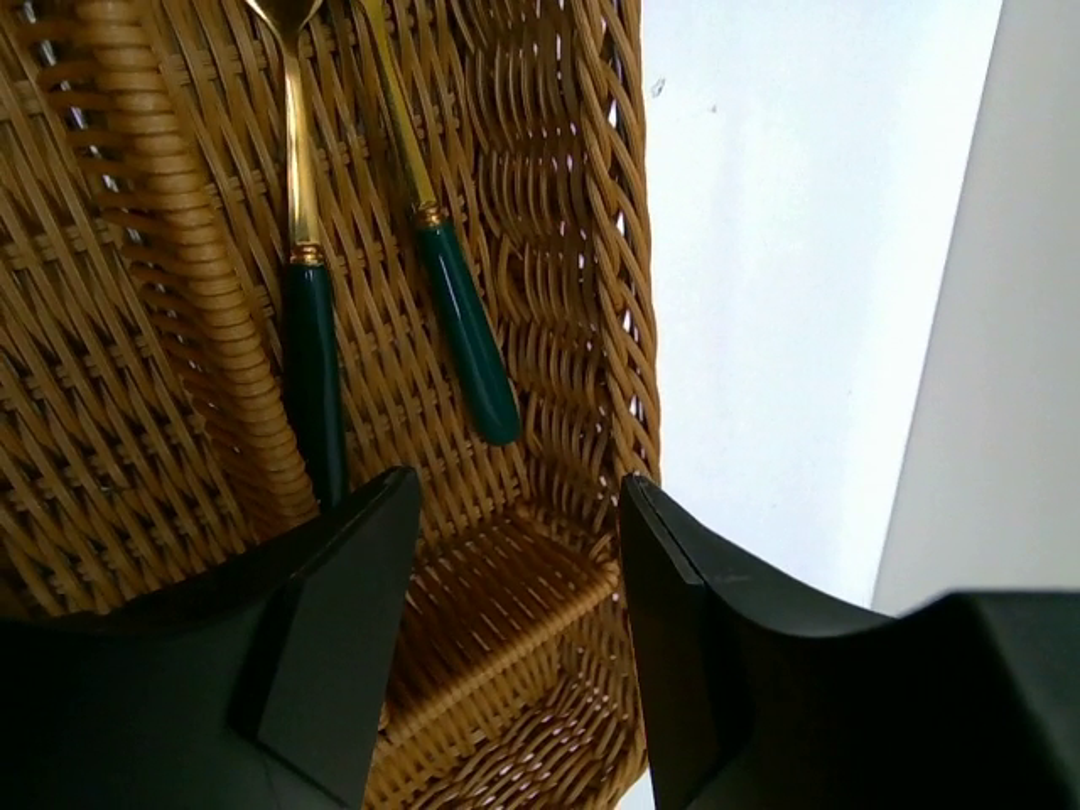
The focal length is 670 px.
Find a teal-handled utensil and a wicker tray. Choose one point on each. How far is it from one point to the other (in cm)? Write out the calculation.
Teal-handled utensil: pixel (478, 361), depth ≈ 20.3 cm
Wicker tray: pixel (152, 463), depth ≈ 16.6 cm
Offset across the image ≈ 8.4 cm
Depth offset = 20.3 - 16.6 = 3.7 cm
Total distance = √(offset across the image² + depth offset²) = √(8.4² + 3.7²) = 9.2 cm
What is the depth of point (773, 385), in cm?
35.3
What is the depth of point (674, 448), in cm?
31.5
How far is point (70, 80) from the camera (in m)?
0.12
